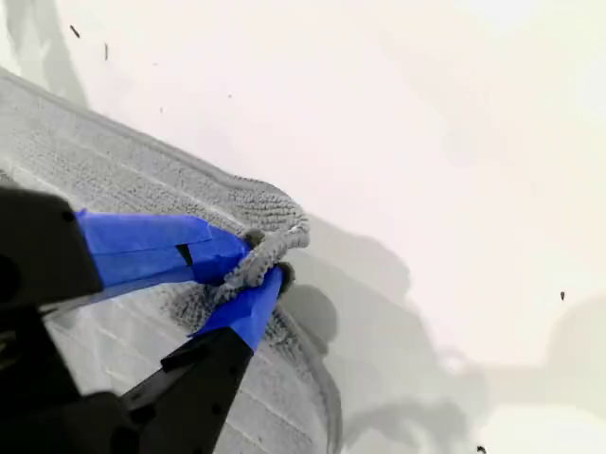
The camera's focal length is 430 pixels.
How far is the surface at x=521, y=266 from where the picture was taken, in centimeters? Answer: about 15.8 cm
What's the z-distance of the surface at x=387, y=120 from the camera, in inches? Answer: about 7.0 in
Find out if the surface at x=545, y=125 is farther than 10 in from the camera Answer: no
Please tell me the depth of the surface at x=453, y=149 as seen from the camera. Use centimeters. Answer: about 16.5 cm
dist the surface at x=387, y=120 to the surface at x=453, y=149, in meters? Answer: about 0.030 m
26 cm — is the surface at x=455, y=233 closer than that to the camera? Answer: yes
